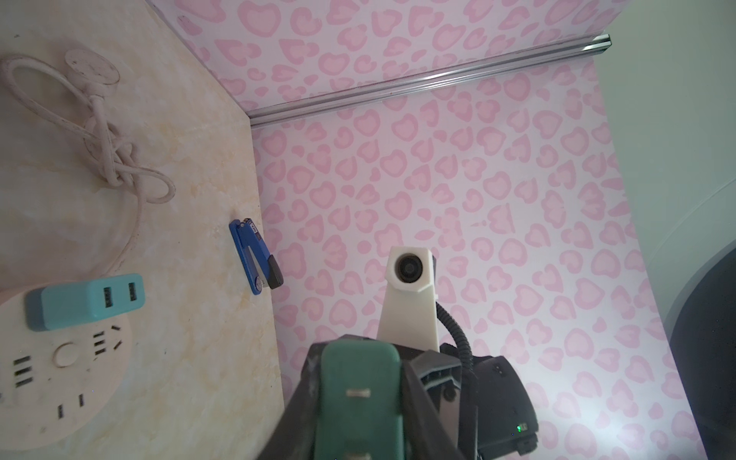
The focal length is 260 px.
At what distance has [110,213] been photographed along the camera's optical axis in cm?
26.2

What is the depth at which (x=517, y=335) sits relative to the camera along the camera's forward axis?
644mm

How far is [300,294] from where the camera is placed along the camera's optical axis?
2.222 ft

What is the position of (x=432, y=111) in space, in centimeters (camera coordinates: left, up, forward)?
(-20.3, 30.2, 69.9)

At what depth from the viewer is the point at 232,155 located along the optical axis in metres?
0.542

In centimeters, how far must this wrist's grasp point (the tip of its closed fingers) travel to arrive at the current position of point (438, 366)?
6.4

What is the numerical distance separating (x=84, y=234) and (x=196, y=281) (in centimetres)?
15.2

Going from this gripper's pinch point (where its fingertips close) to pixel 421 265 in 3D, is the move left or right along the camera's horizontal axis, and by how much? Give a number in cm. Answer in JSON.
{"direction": "right", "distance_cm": 5.0}

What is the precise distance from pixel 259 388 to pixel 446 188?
605 mm

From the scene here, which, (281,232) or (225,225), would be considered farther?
(281,232)

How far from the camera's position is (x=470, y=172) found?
2.243 ft

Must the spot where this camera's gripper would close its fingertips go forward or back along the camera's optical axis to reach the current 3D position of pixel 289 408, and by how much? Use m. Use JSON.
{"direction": "back", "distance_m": 0.024}

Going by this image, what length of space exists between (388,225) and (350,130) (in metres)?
0.266

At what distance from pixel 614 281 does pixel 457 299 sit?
39.5cm

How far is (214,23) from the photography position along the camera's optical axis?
45.1cm

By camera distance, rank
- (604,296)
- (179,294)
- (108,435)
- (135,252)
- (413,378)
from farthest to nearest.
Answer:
(604,296) → (179,294) → (135,252) → (108,435) → (413,378)

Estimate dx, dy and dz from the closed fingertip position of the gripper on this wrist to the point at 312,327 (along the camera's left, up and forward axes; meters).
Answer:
(0.118, -0.185, 0.574)

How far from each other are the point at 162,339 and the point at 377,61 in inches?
25.22

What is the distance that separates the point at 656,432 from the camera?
1.992 ft

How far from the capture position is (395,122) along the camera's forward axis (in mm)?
703

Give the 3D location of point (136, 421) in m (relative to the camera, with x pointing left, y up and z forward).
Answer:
(0.219, -0.177, 0.253)

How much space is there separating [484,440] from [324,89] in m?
0.703

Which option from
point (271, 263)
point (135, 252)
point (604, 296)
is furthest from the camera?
point (604, 296)

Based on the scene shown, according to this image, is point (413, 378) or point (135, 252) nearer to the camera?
point (413, 378)

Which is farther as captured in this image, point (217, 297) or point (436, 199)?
point (436, 199)

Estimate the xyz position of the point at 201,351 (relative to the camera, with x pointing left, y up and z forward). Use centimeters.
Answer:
(21.7, -15.8, 35.6)

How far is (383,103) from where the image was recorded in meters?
0.708
